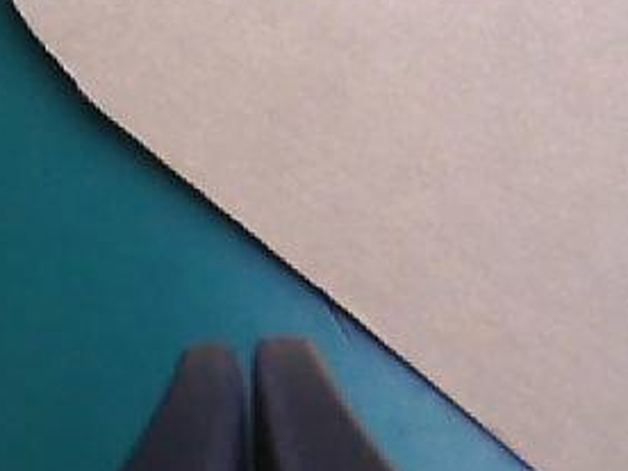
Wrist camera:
<question>Please report the distance between the lens and point (130, 185). Use cm.</question>
<answer>about 24 cm</answer>
<question>Report the point-to-point distance between point (592, 64) and point (112, 374). Use cm.</question>
<answer>about 12 cm</answer>
<question>Estimate depth: point (46, 180). Use cm.</question>
<answer>about 24 cm</answer>
<question>Estimate the camera's range to point (592, 64). Use cm.</question>
<answer>about 24 cm</answer>
<question>I want to know how far point (98, 303) is from the camera. Use cm.</question>
<answer>about 23 cm</answer>
<question>What depth would a depth sensor at the camera report for point (112, 374) (cm)?</question>
<answer>about 22 cm</answer>
<question>Where along the depth axis is point (595, 360), counting from the camera (cm)?</question>
<answer>about 22 cm</answer>
<question>Would you say point (381, 124) sits under 51 cm away from the camera?</question>
<answer>yes</answer>
